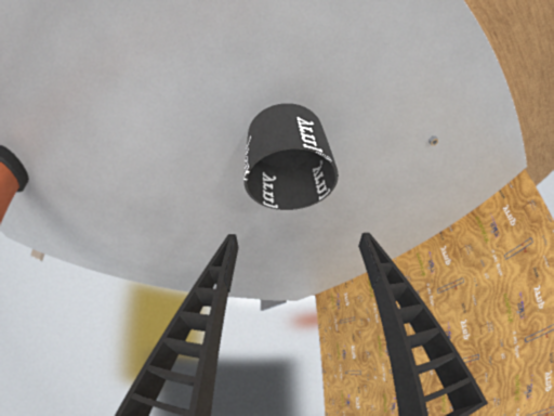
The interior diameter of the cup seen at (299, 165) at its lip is 6.3 cm.
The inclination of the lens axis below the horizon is 35 deg.
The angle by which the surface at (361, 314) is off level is 90 deg.
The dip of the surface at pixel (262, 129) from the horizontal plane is 89 deg.
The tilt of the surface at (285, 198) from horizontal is 90 deg.
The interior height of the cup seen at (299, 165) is 4.8 cm.
